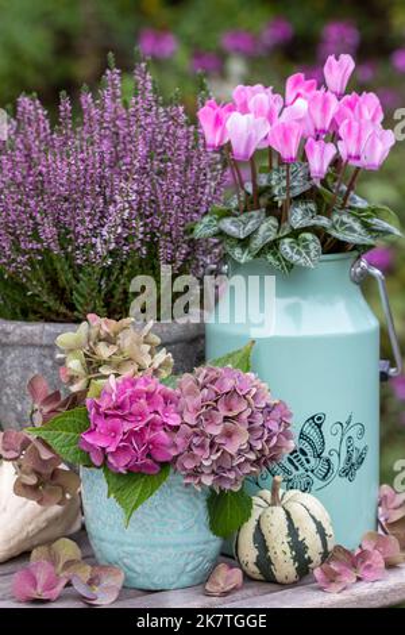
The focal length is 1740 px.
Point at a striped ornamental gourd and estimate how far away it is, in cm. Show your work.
Pixel: (284, 535)
Edge pixels: (249, 576), (316, 499)
Apparent size = √((316 − 249)² + (576 − 499)²) = 102 px
Actual size ≈ 9.8 cm
Distance from the camera = focal length × actual size / apparent size = 1740 × 9.8 / 102 = 167.2 cm
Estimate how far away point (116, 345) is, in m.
1.688
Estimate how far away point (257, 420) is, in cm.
162.1
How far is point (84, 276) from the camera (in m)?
1.802
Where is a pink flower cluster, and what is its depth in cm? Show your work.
Pixel: (303, 122)
Edge pixels: (199, 119), (392, 131)
Apparent size = √((392 − 199)² + (131 − 119)²) = 193 px
Actual size ≈ 18.9 cm
Distance from the camera = focal length × actual size / apparent size = 1740 × 18.9 / 193 = 170.4 cm
